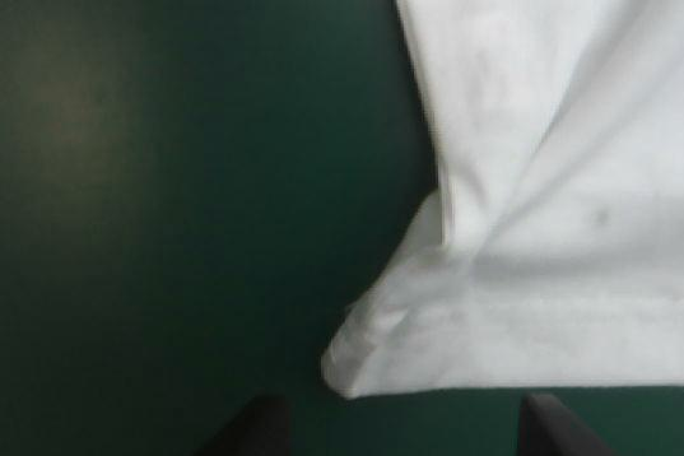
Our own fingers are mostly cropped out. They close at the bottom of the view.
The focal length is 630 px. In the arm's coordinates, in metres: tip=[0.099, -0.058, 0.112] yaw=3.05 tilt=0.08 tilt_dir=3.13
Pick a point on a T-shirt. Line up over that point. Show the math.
T-shirt: at (615, 229)
Going straight down, the gripper lands at: (395, 350)
Offset right in the picture ≈ 0.053 m
Offset up in the picture ≈ 0.028 m
Picture right, in the arm's axes = (cos(yaw), sin(yaw)) = (cos(3.05), sin(3.05)) = (-0.996, 0.091)
Picture up, in the arm's axes = (-sin(yaw), cos(yaw)) = (-0.091, -0.996)
Move = offset right × picture right + offset up × picture up = 0.053 × (-0.996, 0.091) + 0.028 × (-0.091, -0.996) = (-0.055, -0.023) m
New position = tip + move = (0.099, -0.058) + (-0.055, -0.023) = (0.044, -0.081) m
Distance to move = √((-0.055)² + (-0.023)²) = 0.060 m
Lined up already (within 0.02 m)? 0.060 ≥ 0.02, so no
